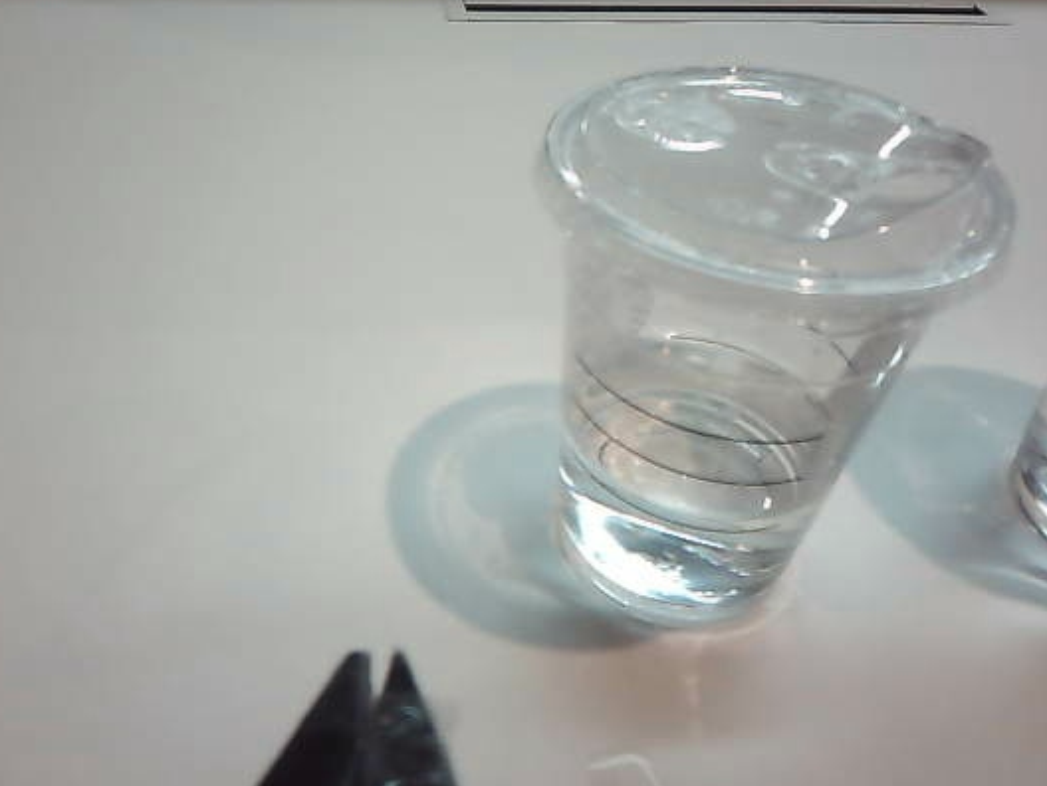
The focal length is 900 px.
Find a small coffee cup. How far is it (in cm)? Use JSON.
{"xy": [746, 366], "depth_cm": 18.0}
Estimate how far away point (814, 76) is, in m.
0.550
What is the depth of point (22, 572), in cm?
24.7
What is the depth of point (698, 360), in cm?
18.2
